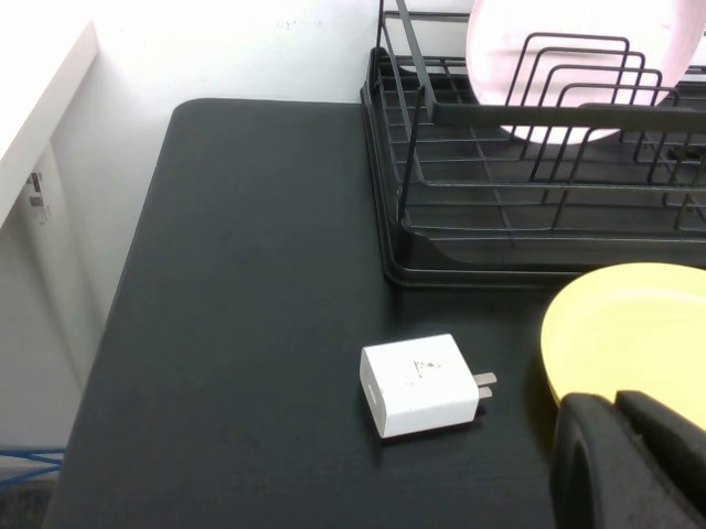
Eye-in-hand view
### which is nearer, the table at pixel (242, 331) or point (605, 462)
Point (605, 462) is closest.

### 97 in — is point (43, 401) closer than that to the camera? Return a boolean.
True

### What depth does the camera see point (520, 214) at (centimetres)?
It's roughly 53.4 cm from the lens.

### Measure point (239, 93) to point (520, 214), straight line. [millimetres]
~387 mm

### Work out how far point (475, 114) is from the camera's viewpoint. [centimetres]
39.6 cm or so.

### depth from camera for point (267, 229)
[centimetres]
The camera is 52.8 cm from point (267, 229).

